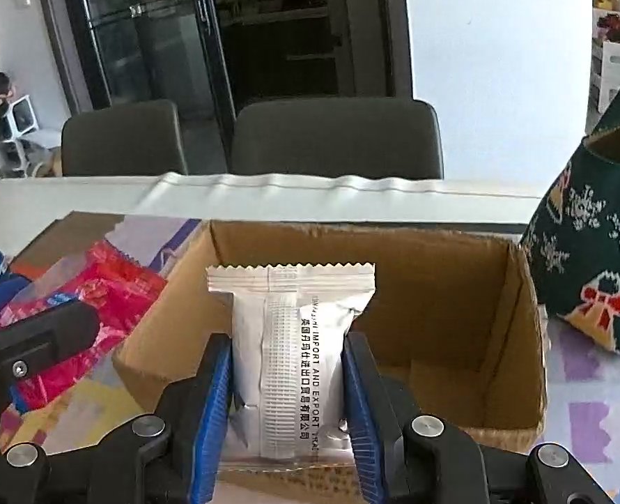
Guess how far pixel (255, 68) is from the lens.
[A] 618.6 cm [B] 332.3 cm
B
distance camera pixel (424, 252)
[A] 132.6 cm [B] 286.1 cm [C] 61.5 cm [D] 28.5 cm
D
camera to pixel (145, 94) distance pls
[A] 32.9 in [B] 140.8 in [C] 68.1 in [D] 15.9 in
C
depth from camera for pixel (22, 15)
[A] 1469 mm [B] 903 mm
A
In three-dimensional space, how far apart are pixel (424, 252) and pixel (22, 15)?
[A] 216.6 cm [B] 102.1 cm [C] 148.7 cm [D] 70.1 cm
A
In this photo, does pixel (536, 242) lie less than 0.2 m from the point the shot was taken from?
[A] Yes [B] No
B
